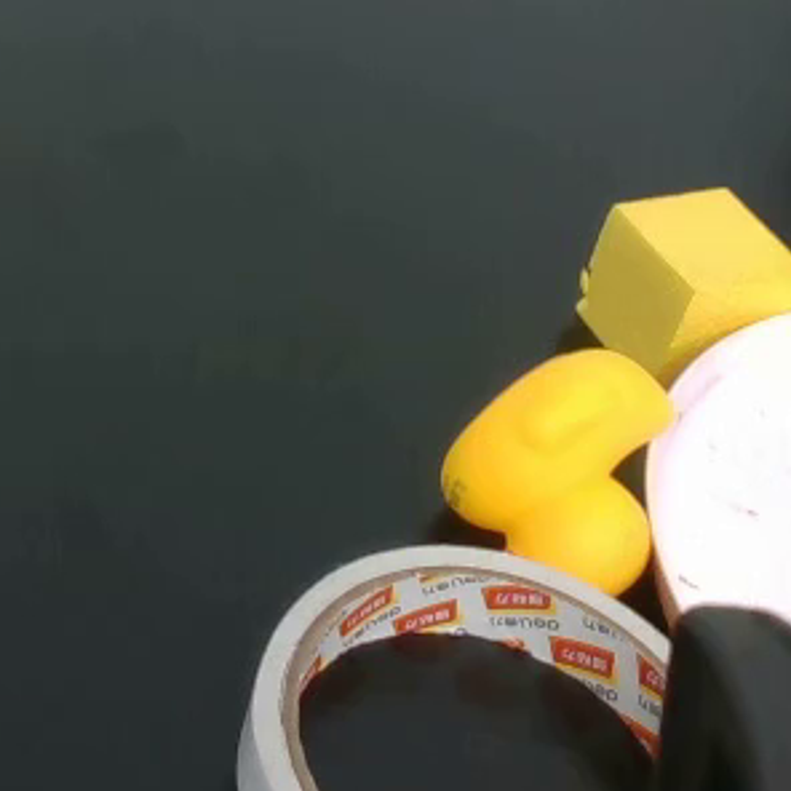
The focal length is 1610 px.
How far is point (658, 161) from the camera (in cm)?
50.2
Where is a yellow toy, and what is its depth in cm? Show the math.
Position in the image: (685, 268)
Endpoints: (610, 212), (731, 333)
Size in pixels = √((731 − 610)² + (333 − 212)²) = 171 px
Actual size ≈ 4.2 cm
Depth = focal length × actual size ÷ size in pixels = 1610 × 4.2 ÷ 171 = 39.5 cm
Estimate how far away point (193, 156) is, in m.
0.465
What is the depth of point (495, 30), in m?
0.553
